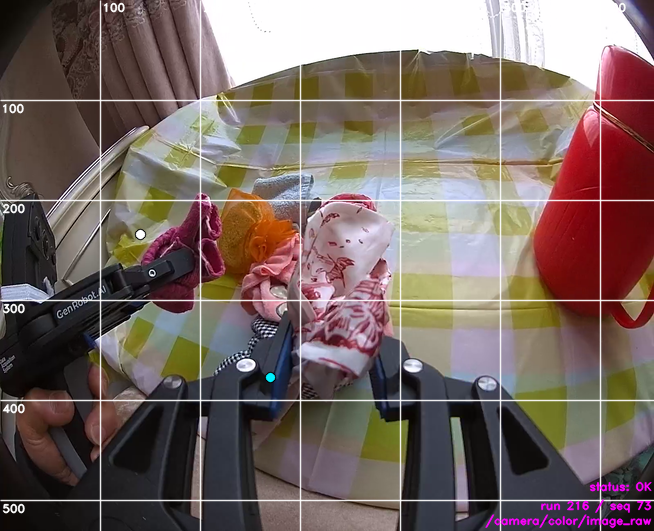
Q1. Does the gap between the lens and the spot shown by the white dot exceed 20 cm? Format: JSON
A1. {"result": true}

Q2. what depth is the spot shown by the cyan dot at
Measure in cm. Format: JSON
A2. {"result_cm": 7.4}

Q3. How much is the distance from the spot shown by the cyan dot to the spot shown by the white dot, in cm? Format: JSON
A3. {"result_cm": 41.7}

